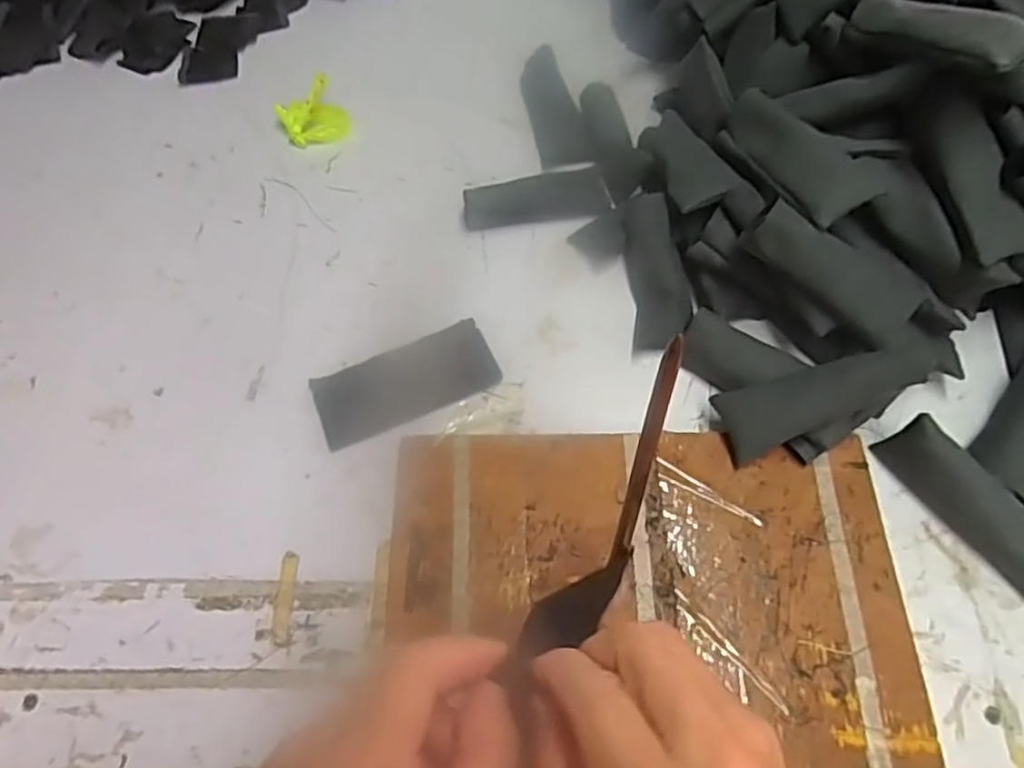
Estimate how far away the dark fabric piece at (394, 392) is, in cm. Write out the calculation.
Edges: (319, 417), (489, 350)
True size ≈ 11.7 cm
Size in pixels = √((489 - 319)² + (417 - 350)²) = 183 px
Focal length ≈ 670 px
Distance = focal length × true size / size in pixels = 670 × 11.7 / 183 = 42.8 cm
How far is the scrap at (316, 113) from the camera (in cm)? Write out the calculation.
Edges: (315, 76), (348, 134)
True size ≈ 5.3 cm
Size in pixels = √((348 - 315)² + (134 - 76)²) = 67 px
Distance = focal length × true size / size in pixels = 670 × 5.3 / 67 = 53.0 cm
